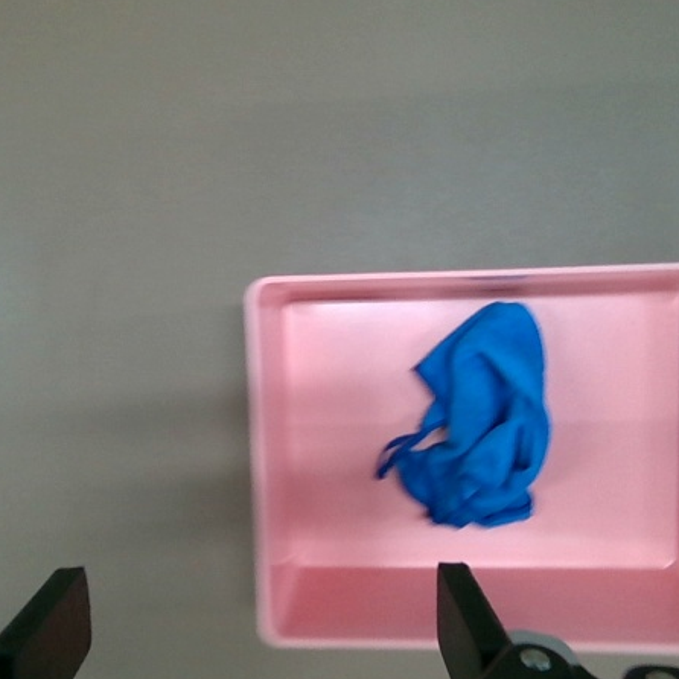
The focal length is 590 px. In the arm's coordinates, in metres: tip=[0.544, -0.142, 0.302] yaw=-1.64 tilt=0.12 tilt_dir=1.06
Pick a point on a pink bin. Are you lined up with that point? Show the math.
Pink bin: at (258, 449)
Spot straight below the gripper: (326, 410)
Error right in the picture ~ -0.038 m
Error up in the picture ~ -0.013 m
Picture right, in the arm's axes = (cos(yaw), sin(yaw)) = (cos(-1.64), sin(-1.64)) = (-0.069, -0.998)
Picture up, in the arm's axes = (-sin(yaw), cos(yaw)) = (0.998, -0.069)
Move = error right * picture right + error up * picture up = -0.038 * (-0.069, -0.998) + (-0.013) * (0.998, -0.069) = (-0.010, 0.039) m
Target = tip + move = (0.544, -0.142) + (-0.010, 0.039) = (0.534, -0.103) m
Distance to move = sqrt((-0.010)**2 + 0.039**2) = 0.040 m
Lined up (within 0.02 m)? 0.040 >= 0.02, so no
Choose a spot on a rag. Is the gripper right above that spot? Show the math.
Rag: at (481, 434)
Spot straight below the gripper: (326, 410)
Error right in the picture ~ 0.113 m
Error up in the picture ~ -0.012 m
Picture right, in the arm's axes = (cos(yaw), sin(yaw)) = (cos(-1.64), sin(-1.64)) = (-0.069, -0.998)
Picture up, in the arm's axes = (-sin(yaw), cos(yaw)) = (0.998, -0.069)
Move = error right * picture right + error up * picture up = 0.113 * (-0.069, -0.998) + (-0.012) * (0.998, -0.069) = (-0.020, -0.112) m
Target = tip + move = (0.544, -0.142) + (-0.020, -0.112) = (0.524, -0.254) m
Distance to move = sqrt((-0.020)**2 + (-0.112)**2) = 0.114 m
Lined up (within 0.02 m)? 0.114 >= 0.02, so no
